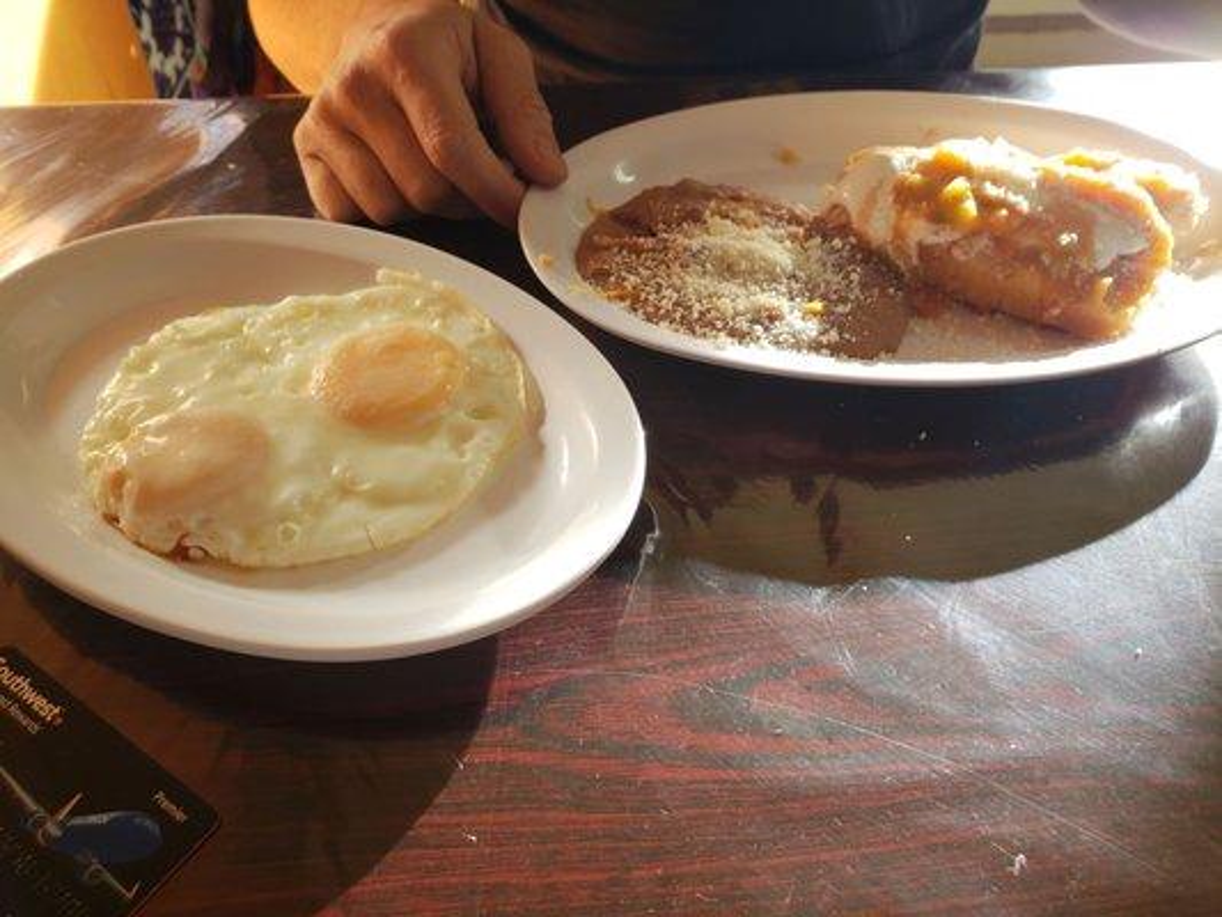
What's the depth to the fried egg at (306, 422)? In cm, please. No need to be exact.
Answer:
About 46 cm.
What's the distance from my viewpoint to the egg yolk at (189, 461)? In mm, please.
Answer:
About 441 mm.
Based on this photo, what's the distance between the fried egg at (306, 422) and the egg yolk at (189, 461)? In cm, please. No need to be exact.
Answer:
About 4 cm.
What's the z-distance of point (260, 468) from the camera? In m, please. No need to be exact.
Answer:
About 0.45 m.
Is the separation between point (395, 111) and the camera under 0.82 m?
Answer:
Yes.
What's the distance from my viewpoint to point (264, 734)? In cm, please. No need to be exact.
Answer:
About 41 cm.
